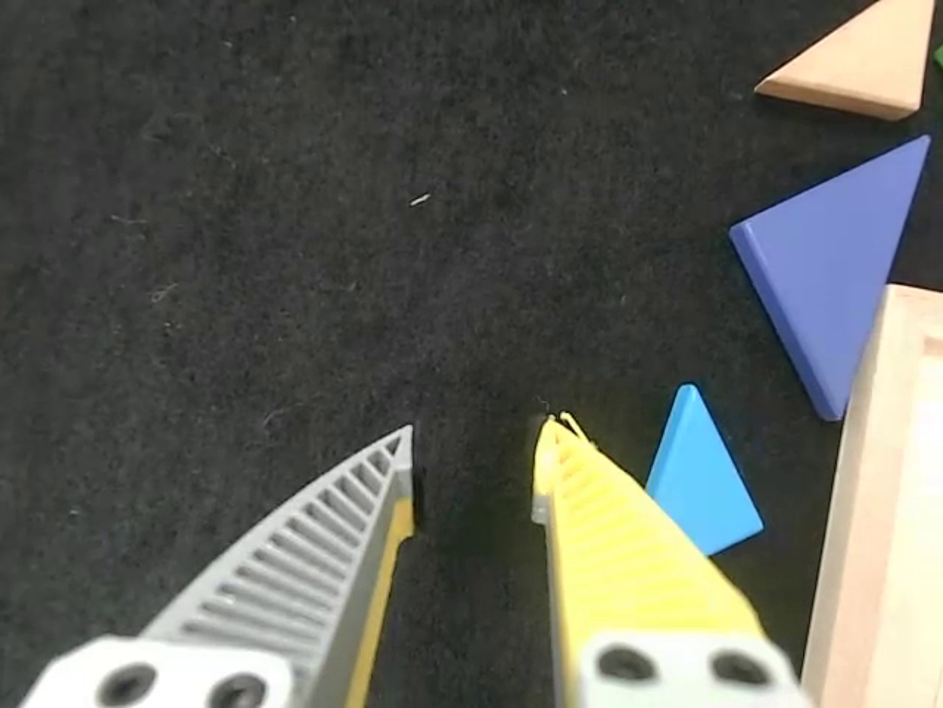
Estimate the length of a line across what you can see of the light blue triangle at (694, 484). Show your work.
True size ≈ 2.8 cm
Endpoints: (666, 427), (726, 548)
Apparent size = √((726 − 666)² + (548 − 427)²) = 135 px
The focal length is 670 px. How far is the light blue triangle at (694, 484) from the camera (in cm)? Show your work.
Distance = focal length × true size / apparent size = 670 × 2.8 / 135 = 13.9 cm
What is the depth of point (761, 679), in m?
0.07
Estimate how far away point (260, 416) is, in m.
0.15
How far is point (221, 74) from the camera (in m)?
0.15
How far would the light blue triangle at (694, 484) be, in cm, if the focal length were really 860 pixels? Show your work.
Distance = focal length × true size / apparent size = 860 × 2.8 / 135 = 17.8 cm
